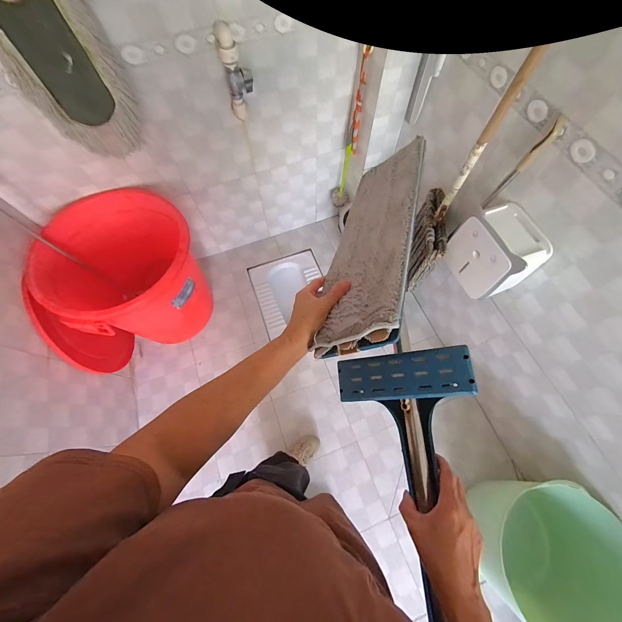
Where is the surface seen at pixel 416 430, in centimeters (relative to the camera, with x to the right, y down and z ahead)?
(14.3, 16.3, 37.4)

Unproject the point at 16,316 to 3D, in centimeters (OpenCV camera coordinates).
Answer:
(-91.1, 1.6, 84.8)

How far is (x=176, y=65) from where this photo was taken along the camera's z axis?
0.769 meters

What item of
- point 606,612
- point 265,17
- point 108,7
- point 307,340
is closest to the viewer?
point 307,340

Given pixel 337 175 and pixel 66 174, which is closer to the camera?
pixel 66 174

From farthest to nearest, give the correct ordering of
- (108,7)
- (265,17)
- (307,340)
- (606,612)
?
1. (606,612)
2. (265,17)
3. (108,7)
4. (307,340)

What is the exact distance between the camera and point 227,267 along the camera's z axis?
4.962 ft

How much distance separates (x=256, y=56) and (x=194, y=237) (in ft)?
2.691

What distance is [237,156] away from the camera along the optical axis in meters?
1.104

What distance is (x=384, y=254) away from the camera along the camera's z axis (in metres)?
0.370

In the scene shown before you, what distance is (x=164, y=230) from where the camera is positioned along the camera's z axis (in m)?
1.300

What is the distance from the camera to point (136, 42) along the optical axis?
693 mm

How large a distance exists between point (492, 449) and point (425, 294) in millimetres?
726

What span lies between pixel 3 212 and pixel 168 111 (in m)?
0.620

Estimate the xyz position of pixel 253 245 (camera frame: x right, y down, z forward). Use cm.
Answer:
(-32.5, -36.8, 155.0)

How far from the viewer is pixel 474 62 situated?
0.720m

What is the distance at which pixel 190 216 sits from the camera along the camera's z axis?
1.287 m

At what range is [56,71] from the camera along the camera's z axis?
644mm

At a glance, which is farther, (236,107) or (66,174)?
(66,174)

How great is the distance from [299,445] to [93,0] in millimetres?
1433

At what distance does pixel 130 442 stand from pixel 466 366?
37.2 cm

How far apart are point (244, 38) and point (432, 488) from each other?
1.136 metres

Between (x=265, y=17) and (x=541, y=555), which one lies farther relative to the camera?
(x=541, y=555)
